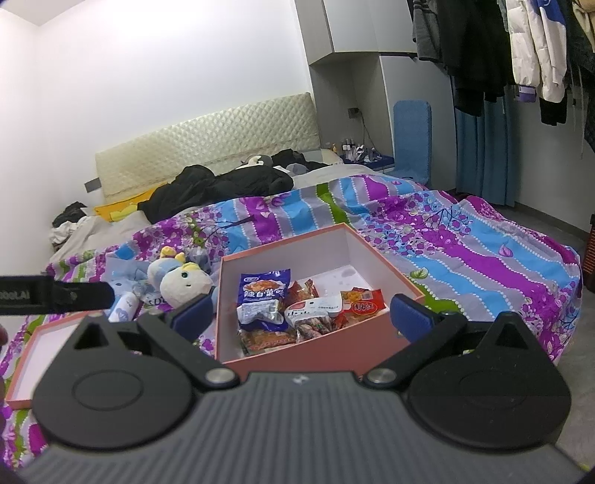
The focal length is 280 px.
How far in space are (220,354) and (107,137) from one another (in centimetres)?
221.0

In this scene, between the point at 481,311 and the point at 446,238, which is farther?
the point at 446,238

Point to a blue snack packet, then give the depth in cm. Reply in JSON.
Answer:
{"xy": [263, 298], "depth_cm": 54.1}

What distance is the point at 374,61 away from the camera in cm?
173.2

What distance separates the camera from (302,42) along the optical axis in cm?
190.7

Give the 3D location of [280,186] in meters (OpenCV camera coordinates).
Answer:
(-0.089, -0.179, 1.114)

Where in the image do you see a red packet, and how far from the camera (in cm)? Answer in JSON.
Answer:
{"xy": [363, 302], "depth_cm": 51.9}

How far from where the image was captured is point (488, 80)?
0.978 metres

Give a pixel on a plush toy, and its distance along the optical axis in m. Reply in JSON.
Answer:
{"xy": [182, 281], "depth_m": 0.569}

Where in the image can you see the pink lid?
(45, 346)

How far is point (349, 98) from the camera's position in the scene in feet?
7.062

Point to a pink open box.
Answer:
(231, 298)

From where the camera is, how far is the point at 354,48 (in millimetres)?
1573

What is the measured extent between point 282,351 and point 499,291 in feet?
1.425

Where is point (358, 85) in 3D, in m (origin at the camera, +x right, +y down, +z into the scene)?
(0.465, -1.204, 2.050)

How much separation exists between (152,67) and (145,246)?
171.9cm

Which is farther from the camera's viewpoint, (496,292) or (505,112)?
(505,112)

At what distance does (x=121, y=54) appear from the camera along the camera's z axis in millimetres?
1537

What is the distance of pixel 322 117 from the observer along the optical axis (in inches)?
84.57

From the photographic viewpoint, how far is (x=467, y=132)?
199.0cm

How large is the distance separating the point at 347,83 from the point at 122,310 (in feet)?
7.449

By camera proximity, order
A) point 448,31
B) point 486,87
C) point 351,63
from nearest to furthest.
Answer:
point 448,31, point 486,87, point 351,63

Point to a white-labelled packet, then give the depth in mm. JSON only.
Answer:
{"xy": [316, 309], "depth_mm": 482}
